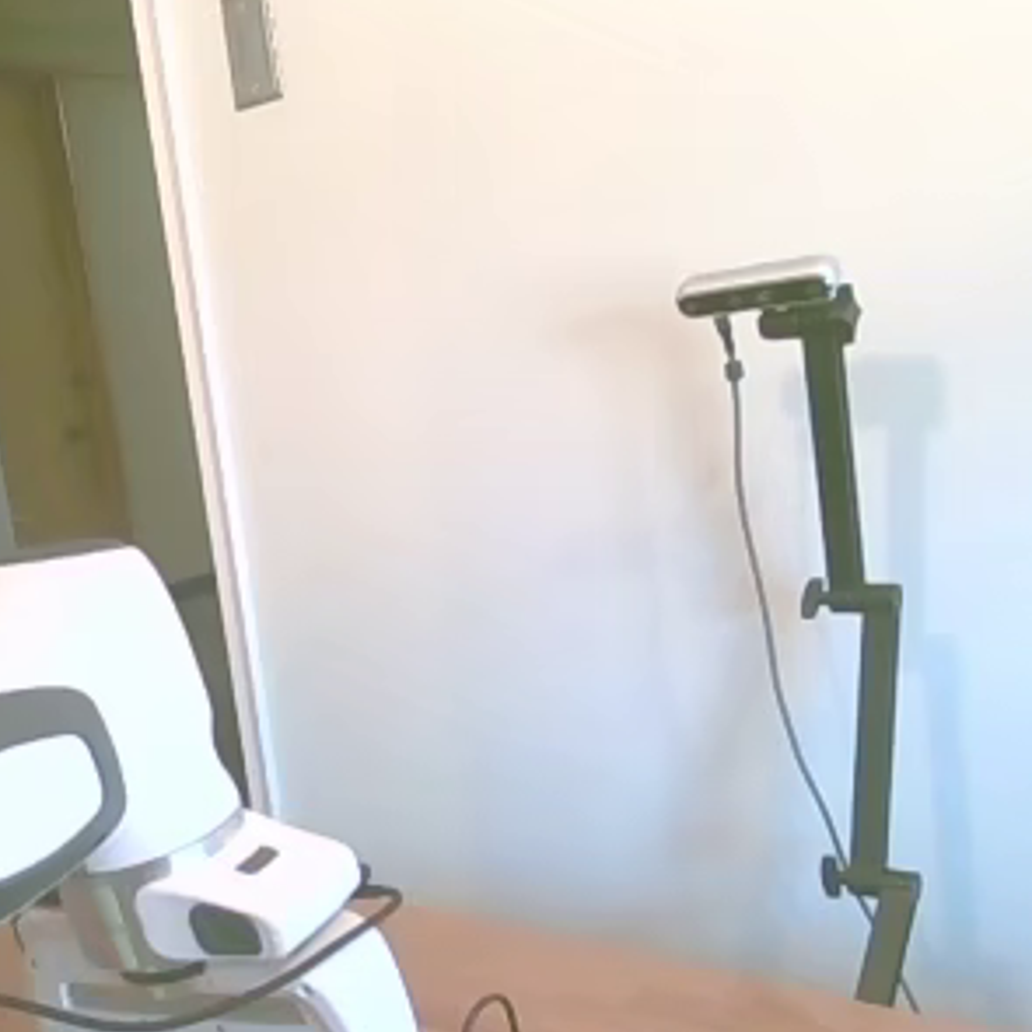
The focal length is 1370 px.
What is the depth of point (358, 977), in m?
0.553
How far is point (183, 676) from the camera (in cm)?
56.1
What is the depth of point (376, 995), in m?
0.558
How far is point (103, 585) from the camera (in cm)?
53.9
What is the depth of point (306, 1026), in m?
0.565
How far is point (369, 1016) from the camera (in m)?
0.552
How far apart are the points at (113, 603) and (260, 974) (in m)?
0.161
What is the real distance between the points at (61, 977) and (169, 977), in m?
0.084
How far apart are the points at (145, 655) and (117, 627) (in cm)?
1.6
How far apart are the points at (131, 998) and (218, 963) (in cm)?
8.0
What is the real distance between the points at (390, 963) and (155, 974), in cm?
10.1
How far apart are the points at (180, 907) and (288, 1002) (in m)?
0.062
